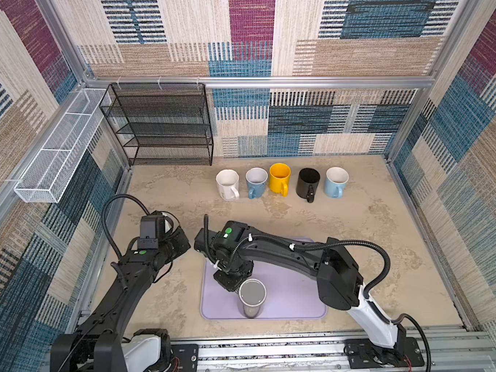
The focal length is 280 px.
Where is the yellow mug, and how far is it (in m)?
(279, 174), 1.047 m
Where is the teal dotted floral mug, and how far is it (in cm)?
(256, 177), 107.0 cm
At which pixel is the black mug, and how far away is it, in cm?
(307, 181), 102.4 cm
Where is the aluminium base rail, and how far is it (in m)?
(300, 364), 0.743 m
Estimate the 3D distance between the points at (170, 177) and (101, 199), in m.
0.275
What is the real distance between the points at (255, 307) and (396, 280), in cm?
48.2
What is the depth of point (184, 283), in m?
0.888
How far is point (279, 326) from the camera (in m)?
0.806
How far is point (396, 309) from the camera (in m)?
0.834
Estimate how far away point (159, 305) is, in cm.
84.3
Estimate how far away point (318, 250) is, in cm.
54.1
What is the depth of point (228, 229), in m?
0.630
